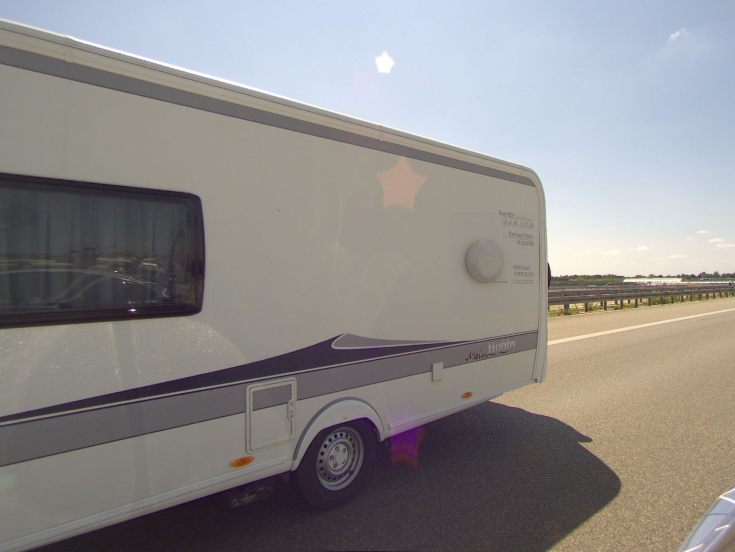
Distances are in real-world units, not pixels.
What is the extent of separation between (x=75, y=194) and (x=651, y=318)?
1796 cm

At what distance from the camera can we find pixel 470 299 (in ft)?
12.7

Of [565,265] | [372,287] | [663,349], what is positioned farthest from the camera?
[663,349]

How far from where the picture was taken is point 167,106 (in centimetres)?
225

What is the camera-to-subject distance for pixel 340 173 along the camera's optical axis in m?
2.95

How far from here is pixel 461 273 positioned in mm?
3806

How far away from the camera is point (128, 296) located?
85.0 inches

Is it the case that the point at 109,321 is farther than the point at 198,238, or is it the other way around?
the point at 198,238

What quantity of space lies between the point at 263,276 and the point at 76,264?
972 mm

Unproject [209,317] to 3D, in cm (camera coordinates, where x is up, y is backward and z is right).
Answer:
(-21, -239, -83)

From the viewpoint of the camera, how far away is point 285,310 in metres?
2.74

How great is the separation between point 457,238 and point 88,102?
8.81 feet

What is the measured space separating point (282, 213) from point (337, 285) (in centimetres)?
56

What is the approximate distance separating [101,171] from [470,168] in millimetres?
2770

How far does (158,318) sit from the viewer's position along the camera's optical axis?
2.22 metres

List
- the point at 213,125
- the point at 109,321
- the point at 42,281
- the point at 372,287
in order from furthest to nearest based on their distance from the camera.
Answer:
the point at 372,287 → the point at 213,125 → the point at 109,321 → the point at 42,281

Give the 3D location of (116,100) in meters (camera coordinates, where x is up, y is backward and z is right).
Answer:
(0.78, -2.09, -1.15)

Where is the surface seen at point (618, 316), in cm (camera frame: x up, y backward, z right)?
(-142, -1649, 909)

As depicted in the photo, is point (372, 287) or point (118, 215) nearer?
point (118, 215)

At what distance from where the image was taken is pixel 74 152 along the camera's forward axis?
1.97 metres

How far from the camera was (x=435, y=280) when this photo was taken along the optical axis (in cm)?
360

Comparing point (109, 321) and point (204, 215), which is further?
point (204, 215)

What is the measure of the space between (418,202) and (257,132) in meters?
1.38
